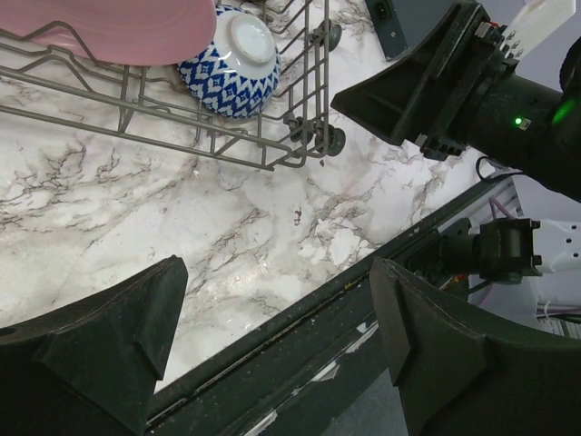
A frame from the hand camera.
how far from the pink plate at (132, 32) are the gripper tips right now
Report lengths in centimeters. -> 26.3
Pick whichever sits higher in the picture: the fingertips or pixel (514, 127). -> pixel (514, 127)
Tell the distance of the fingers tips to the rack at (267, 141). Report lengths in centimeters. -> 22.9
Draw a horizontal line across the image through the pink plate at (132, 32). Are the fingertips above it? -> no
